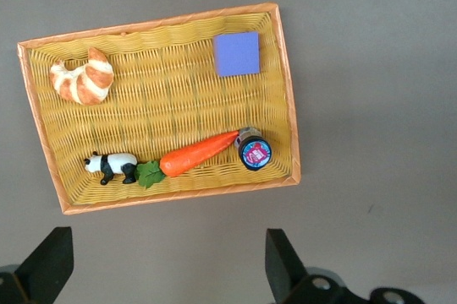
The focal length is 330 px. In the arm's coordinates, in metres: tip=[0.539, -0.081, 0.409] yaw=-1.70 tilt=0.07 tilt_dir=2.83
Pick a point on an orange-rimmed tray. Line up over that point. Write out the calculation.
Orange-rimmed tray: at (161, 95)
Spot straight below the gripper: (186, 122)
Gap right in the image ≈ -0.043 m
Gap up in the image ≈ 0.049 m
Image right, in the arm's axes = (cos(yaw), sin(yaw)) = (cos(-1.70), sin(-1.70)) = (-0.129, -0.992)
Image up, in the arm's axes = (-sin(yaw), cos(yaw)) = (0.992, -0.129)
Move = gap right × image right + gap up × image up = -0.043 × (-0.129, -0.992) + 0.049 × (0.992, -0.129) = (0.054, 0.036) m
New position = tip + move = (0.539, -0.081) + (0.054, 0.036) = (0.593, -0.045) m
Length of the move = √(0.054² + 0.036²) = 0.065 m
Lined up already (within 0.02 m)? 0.065 ≥ 0.02, so no
